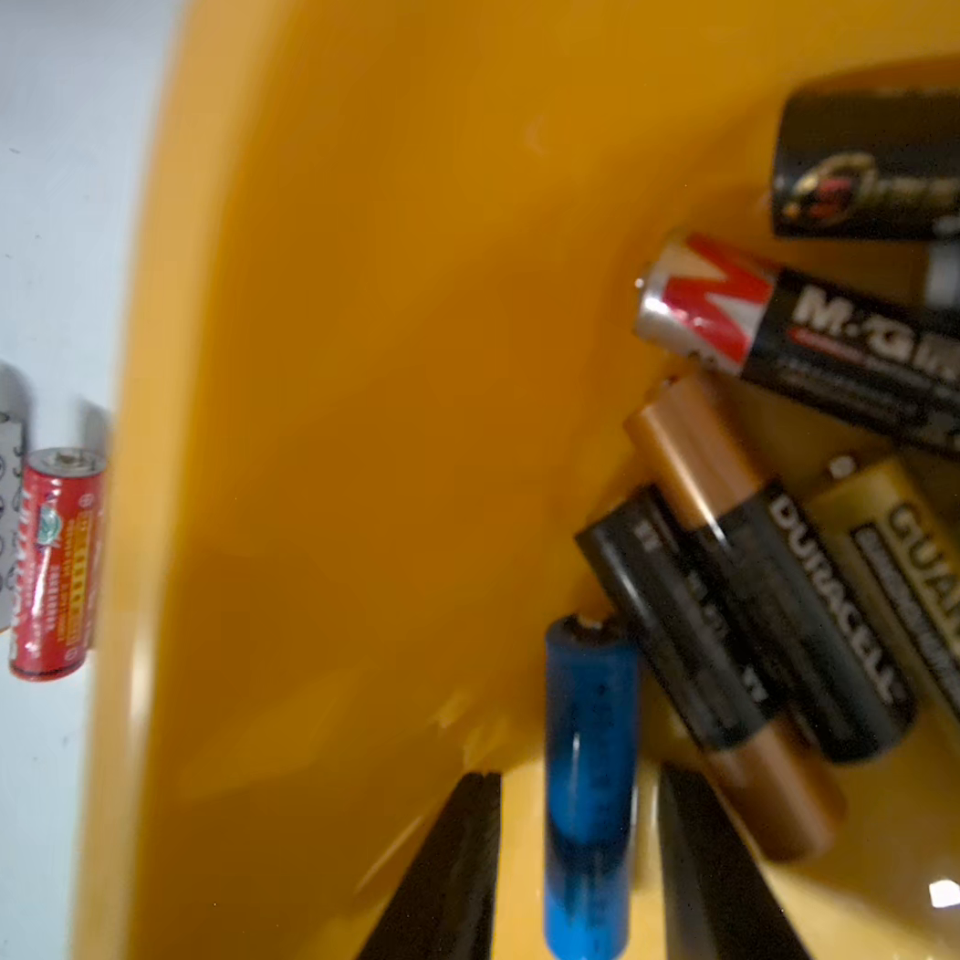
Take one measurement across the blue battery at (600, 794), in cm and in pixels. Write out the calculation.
Physical size ≈ 1.3 cm
Edge pixels: (545, 794), (636, 795)
Apparent size = √((636 − 545)² + (795 − 794)²) = 91 px
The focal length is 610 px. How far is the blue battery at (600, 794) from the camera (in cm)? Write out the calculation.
Depth = focal length × physical size ÷ apparent size = 610 × 1.3 ÷ 91 = 8.7 cm
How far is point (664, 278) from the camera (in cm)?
7.6
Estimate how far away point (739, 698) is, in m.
0.08
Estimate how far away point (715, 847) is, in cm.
7.6
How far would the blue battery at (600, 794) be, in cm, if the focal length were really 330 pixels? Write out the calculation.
Depth = focal length × physical size ÷ apparent size = 330 × 1.3 ÷ 91 = 4.7 cm
